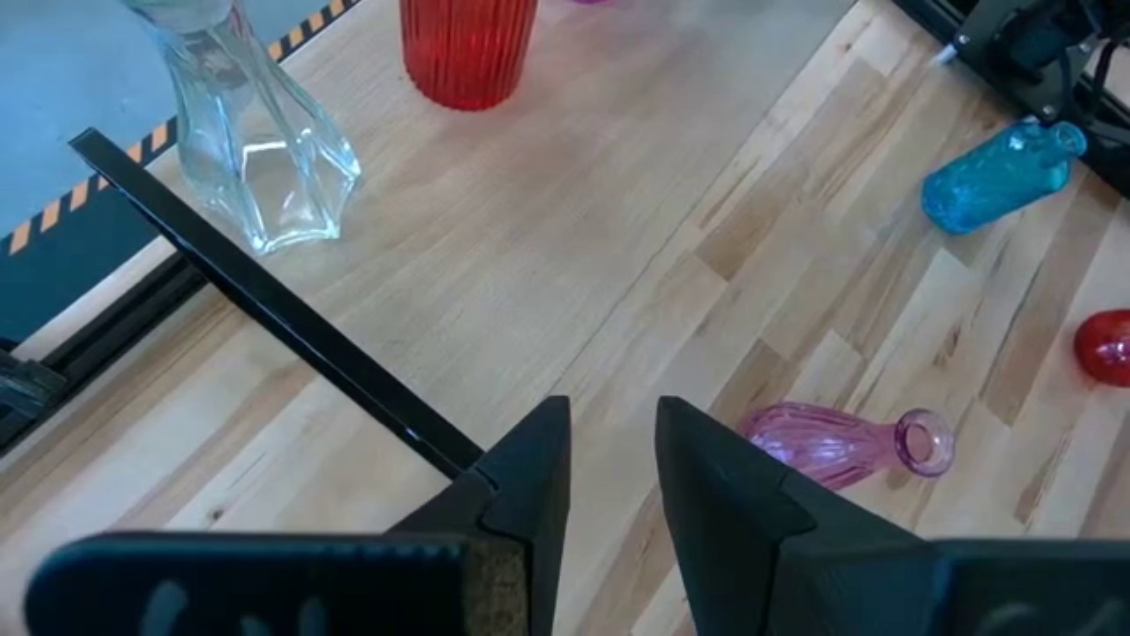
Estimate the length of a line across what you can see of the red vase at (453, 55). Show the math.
True span ≈ 5.6 cm
Edges: (403, 55), (525, 55)
Apparent span = 525 - 403 = 122 px
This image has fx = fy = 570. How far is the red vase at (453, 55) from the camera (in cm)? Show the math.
Distance = focal length · true span / apparent span = 570 · 5.6 / 122 = 26.2 cm
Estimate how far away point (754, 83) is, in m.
0.326
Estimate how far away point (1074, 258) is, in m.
0.543
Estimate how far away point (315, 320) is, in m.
0.211
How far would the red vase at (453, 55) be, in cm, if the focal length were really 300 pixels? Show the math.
Distance = focal length · true span / apparent span = 300 · 5.6 / 122 = 13.8 cm
